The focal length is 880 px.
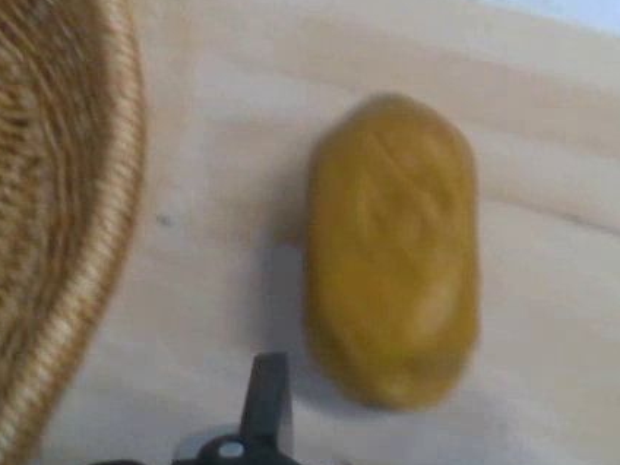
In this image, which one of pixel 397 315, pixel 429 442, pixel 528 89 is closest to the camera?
pixel 397 315

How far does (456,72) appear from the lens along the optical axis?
0.307m

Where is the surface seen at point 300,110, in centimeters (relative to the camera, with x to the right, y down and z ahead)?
(-0.3, -4.2, 30.2)

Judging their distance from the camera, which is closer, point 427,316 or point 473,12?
point 427,316

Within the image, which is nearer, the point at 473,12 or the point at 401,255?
the point at 401,255

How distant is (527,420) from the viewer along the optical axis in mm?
273

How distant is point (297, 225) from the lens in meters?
0.290

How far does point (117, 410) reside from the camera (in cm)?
27.2

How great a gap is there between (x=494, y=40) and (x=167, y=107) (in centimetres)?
11.7

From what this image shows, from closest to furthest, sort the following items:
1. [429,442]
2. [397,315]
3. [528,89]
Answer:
[397,315]
[429,442]
[528,89]

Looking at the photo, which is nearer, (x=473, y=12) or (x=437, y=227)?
(x=437, y=227)

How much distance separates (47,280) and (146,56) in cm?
8.5

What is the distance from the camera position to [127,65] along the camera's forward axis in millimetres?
228

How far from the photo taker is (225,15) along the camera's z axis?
0.313 meters

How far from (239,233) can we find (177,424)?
6.3 cm

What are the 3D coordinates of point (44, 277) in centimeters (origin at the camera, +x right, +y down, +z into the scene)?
(-8.3, 1.4, 27.8)

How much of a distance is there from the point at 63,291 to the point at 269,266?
3.42 inches

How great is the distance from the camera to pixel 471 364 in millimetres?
278

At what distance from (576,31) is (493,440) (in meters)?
0.146

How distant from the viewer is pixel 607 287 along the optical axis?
28.5cm

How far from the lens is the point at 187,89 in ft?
0.997

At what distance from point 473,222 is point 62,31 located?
0.148m

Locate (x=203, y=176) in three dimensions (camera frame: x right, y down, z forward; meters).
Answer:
(-0.035, -0.019, 0.295)
